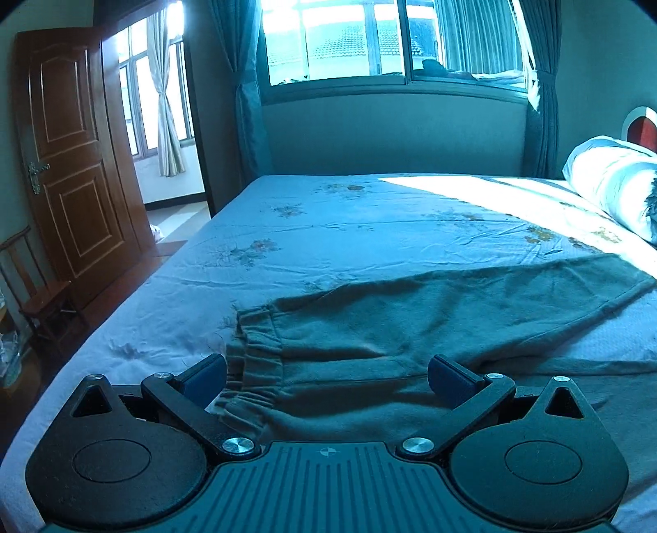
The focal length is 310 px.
How long would a straight line from the spot at pixel <221, 149> to the spot at pixel <504, 364> be?
A) 3.8 feet
B) 5.7 feet
C) 2.6 feet
D) 1.7 feet
Answer:
B) 5.7 feet
Give the depth of the spot at pixel <411, 43> relative to the camera.
A) 2.3 feet
B) 7.7 feet
C) 1.3 feet
D) 4.2 feet
Answer:
D) 4.2 feet
Judging from the image, how far is the spot at pixel <187, 80> from the spot at pixel <325, 131>?
A) 3.1 feet
B) 5.9 feet
Answer:
A) 3.1 feet
In this picture, how far from the camera is the spot at pixel <204, 159>?
A) 10.6 feet
B) 5.4 feet
Answer:
B) 5.4 feet
i need the depth for the spot at pixel <187, 80>
A) 4.6 feet
B) 12.6 feet
C) 21.0 feet
D) 7.6 feet
Answer:
A) 4.6 feet
How far off is the spot at pixel <313, 325> from the spot at pixel <411, 43>?
A) 23.4 feet
B) 5.7 feet
C) 11.6 feet
Answer:
B) 5.7 feet
